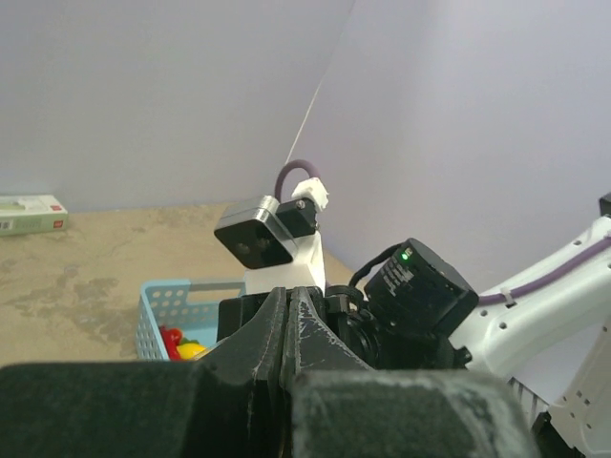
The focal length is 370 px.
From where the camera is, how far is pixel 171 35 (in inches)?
23.61

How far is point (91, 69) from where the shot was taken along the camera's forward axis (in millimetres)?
539

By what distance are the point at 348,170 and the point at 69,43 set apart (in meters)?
0.608

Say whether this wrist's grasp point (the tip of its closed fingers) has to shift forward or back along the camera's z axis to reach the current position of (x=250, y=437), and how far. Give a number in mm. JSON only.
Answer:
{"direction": "back", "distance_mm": 94}

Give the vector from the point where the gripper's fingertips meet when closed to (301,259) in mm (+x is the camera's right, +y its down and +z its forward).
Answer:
(2, -8, 90)

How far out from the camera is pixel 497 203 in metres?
0.740

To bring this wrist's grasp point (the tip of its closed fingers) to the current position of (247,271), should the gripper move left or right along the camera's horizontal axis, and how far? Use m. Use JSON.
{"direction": "left", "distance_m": 0.034}

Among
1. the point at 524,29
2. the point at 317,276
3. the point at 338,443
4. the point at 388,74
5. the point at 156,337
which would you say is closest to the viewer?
the point at 338,443

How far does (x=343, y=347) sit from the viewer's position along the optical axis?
0.282ft

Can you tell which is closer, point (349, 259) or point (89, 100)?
point (89, 100)

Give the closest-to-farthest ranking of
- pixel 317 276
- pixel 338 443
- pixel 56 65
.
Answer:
1. pixel 338 443
2. pixel 317 276
3. pixel 56 65

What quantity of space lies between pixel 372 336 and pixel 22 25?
0.556 meters

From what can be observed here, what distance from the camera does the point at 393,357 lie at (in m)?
0.262

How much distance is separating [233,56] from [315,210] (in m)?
0.593

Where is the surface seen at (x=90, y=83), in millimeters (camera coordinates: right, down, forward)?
(-329, -222, 549)

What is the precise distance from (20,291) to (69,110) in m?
0.272

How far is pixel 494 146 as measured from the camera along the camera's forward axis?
0.733 m

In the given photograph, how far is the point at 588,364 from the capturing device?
1.296 ft

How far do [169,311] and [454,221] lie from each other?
0.596m

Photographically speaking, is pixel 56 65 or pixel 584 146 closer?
pixel 56 65

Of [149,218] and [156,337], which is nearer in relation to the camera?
[156,337]

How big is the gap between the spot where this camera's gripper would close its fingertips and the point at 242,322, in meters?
0.078

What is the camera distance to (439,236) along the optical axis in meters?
0.811

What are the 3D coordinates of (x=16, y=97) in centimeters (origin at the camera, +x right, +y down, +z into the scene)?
(-39.3, -18.0, 49.1)

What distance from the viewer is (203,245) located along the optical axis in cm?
71.7

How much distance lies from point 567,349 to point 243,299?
2.451ft

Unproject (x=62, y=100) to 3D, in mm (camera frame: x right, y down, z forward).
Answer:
(-361, -192, 534)
